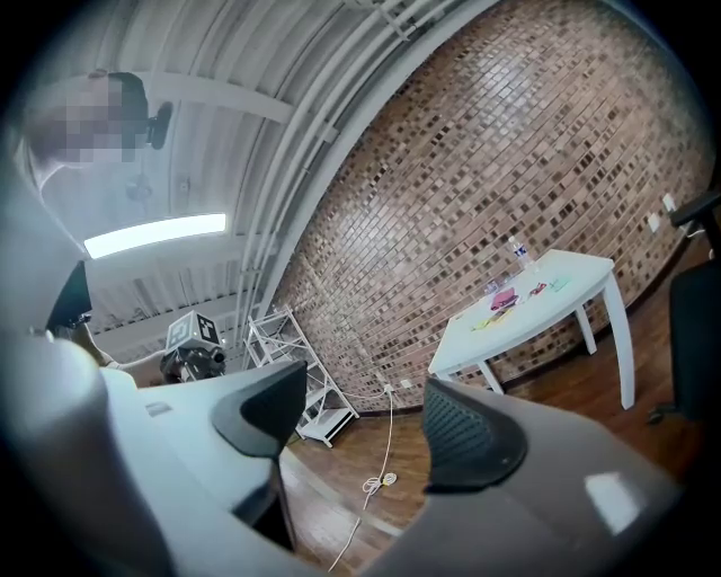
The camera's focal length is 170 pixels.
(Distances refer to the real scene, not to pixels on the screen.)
Euclidean distance the point at (357, 357) to the point at (249, 210) = 7.2 feet
foreground pick, the point at (459, 292) vs the point at (326, 281) = the point at (459, 292)
more distant: the point at (362, 187) or the point at (249, 210) = the point at (249, 210)
the point at (325, 394) distance from viewpoint = 6.5 feet
distance camera to the point at (314, 299) = 6.7 feet
